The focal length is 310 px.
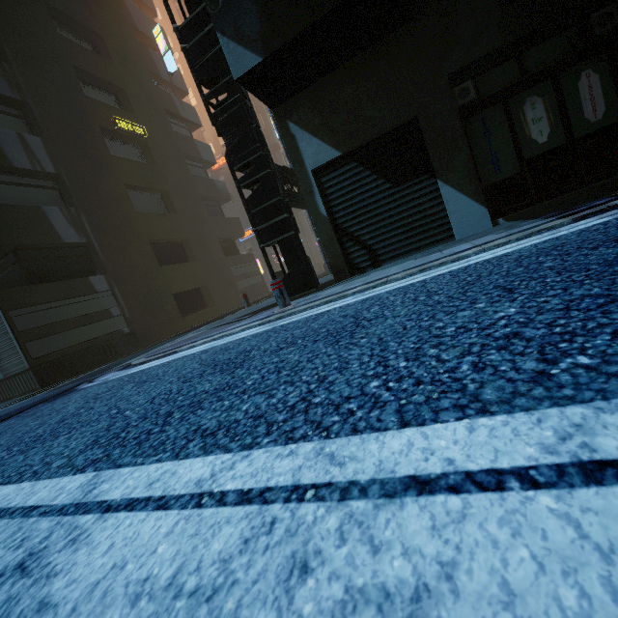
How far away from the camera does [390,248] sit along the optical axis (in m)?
6.71

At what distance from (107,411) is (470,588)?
3.16 m

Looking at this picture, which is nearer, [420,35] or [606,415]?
[606,415]

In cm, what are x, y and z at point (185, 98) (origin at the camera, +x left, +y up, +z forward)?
(1408, 2402, 3534)

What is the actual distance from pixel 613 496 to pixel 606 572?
14cm

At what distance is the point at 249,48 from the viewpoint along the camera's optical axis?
5152mm

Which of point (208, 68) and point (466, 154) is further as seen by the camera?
point (208, 68)

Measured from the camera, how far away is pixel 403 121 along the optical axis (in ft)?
19.6

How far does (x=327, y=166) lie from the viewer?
6.72 metres

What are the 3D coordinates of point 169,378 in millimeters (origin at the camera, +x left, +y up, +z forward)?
(1501, -743, 3324)

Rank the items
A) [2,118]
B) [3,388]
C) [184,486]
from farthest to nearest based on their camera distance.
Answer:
[2,118]
[3,388]
[184,486]

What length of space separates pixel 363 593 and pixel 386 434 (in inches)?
17.3

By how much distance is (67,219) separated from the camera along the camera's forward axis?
1271cm

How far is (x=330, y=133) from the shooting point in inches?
254

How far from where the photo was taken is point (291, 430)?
46.0 inches

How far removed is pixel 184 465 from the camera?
1.21m

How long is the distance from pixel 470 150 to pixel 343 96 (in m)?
2.74

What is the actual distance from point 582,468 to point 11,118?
19.0 m

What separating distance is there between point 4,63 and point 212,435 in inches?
751

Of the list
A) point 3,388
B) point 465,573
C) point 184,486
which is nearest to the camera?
point 465,573

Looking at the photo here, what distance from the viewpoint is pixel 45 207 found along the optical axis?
12.1 metres

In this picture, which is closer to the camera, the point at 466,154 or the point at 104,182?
the point at 466,154

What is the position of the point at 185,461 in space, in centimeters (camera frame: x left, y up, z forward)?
(50, -61, 125)
